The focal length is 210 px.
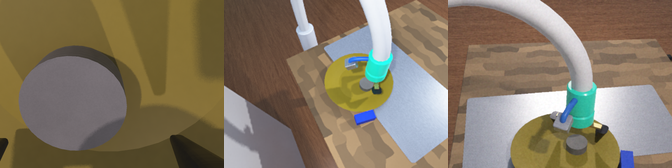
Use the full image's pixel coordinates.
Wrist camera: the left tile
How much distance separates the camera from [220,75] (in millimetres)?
124

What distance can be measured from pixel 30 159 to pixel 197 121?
11.0cm

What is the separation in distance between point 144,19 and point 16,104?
89 millimetres

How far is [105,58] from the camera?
0.369 feet

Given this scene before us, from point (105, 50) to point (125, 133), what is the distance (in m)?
0.06

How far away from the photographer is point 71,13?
10.8 cm

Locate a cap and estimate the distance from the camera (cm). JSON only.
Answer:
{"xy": [73, 98], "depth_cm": 10.4}

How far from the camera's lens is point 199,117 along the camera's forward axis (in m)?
0.14

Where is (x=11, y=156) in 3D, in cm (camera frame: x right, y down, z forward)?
(-6.4, 4.6, 13.6)

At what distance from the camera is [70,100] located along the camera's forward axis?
0.343ft

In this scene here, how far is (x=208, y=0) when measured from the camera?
10.7 cm

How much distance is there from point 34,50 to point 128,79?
0.05 metres

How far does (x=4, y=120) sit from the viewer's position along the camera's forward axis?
0.13 meters

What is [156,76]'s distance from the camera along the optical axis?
0.12 meters

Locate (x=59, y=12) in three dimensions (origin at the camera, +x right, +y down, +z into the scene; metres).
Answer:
(-0.026, -0.036, 0.108)

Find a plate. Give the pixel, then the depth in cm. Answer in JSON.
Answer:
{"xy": [154, 59], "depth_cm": 11.9}
